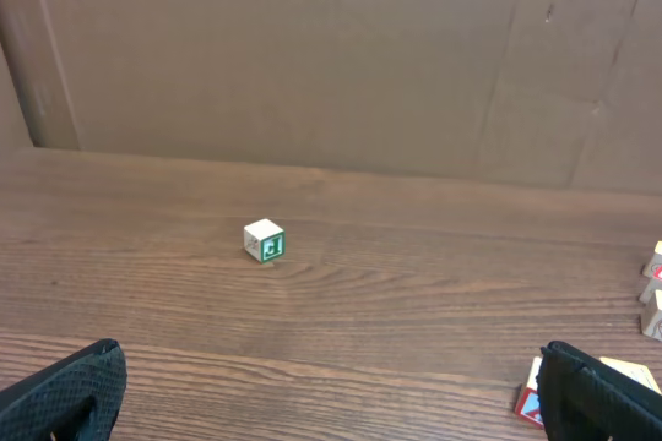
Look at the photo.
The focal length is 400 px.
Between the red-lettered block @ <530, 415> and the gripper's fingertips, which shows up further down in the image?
the red-lettered block @ <530, 415>
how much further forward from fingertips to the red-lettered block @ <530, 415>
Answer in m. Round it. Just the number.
0.11
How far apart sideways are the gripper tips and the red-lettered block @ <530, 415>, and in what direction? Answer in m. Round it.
right: 0.14
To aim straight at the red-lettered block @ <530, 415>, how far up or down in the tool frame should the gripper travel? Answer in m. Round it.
down: 0.16
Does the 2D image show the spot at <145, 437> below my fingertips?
yes
